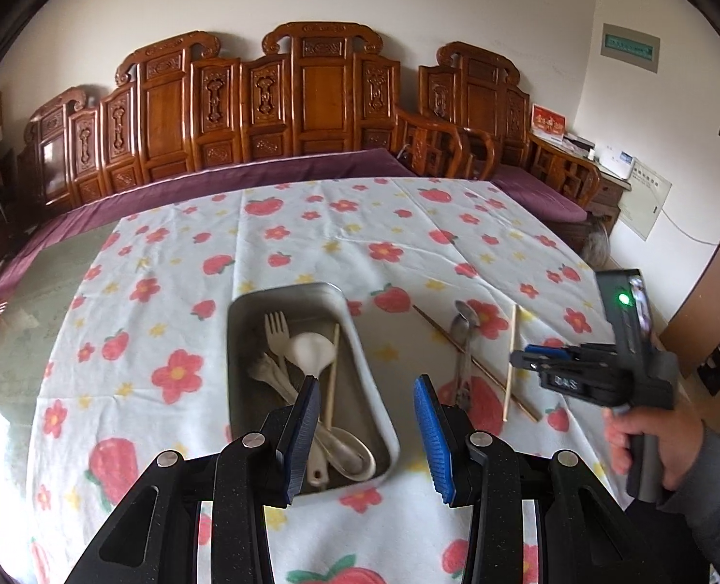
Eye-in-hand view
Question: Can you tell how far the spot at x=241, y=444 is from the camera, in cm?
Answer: 7.2 cm

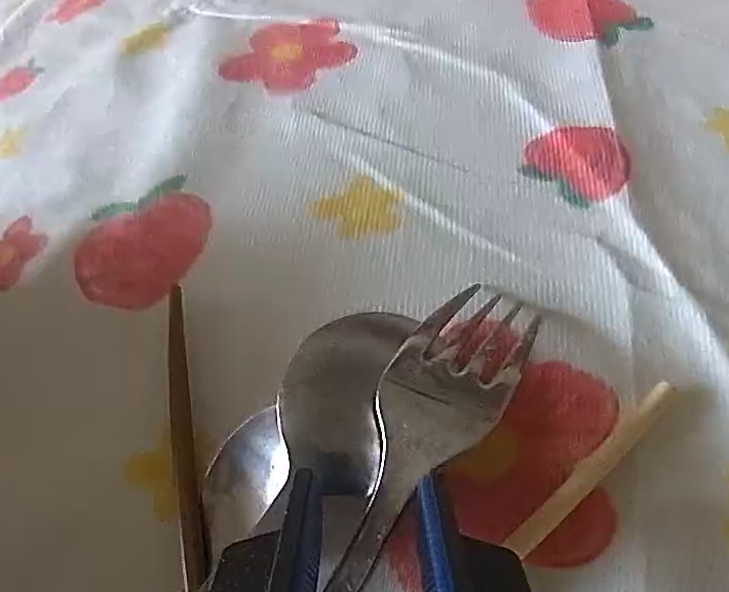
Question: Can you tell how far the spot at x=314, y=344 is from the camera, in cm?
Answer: 14.5 cm

